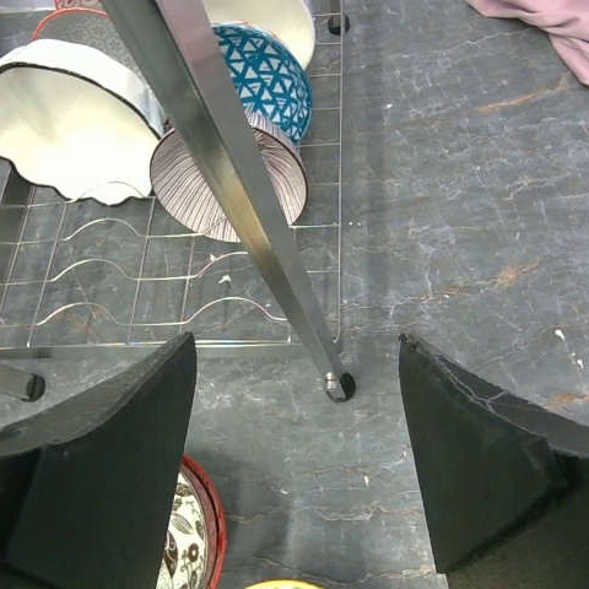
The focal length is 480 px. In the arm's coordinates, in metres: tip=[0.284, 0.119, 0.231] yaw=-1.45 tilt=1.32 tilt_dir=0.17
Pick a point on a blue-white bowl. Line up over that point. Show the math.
Blue-white bowl: pixel (270, 80)
Spot straight below the gripper: (350, 442)
Error right in the image ≈ -0.042 m
Error up in the image ≈ 0.252 m
Image right, in the arm's axes = (cos(yaw), sin(yaw)) = (cos(-1.45), sin(-1.45)) = (0.121, -0.993)
Image up, in the arm's axes = (-sin(yaw), cos(yaw)) = (0.993, 0.121)
Move = error right × image right + error up × image up = -0.042 × (0.121, -0.993) + 0.252 × (0.993, 0.121) = (0.245, 0.072) m
Target = tip + move = (0.284, 0.119) + (0.245, 0.072) = (0.529, 0.191) m
Length of the move = √(0.245² + 0.072²) = 0.255 m
Lined up before moving (within 0.02 m)? 0.255 ≥ 0.02, so no
